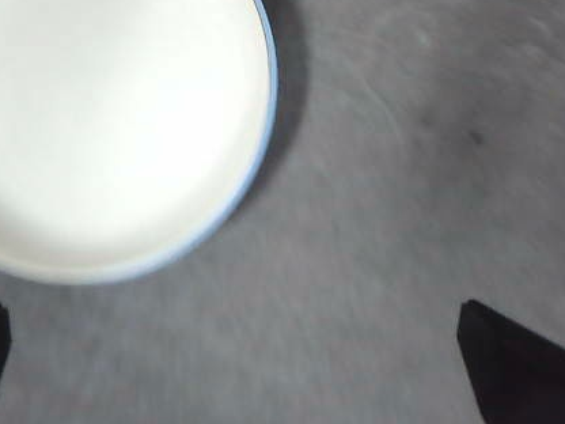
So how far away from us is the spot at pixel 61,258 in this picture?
12.3 in.
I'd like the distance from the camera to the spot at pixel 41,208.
12.8 in.
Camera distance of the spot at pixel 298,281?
12.3 in.
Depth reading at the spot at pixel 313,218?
12.2 in.
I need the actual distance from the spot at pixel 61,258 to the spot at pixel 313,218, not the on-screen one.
5.2 in.
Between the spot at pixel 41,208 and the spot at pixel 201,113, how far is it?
4.1 in.
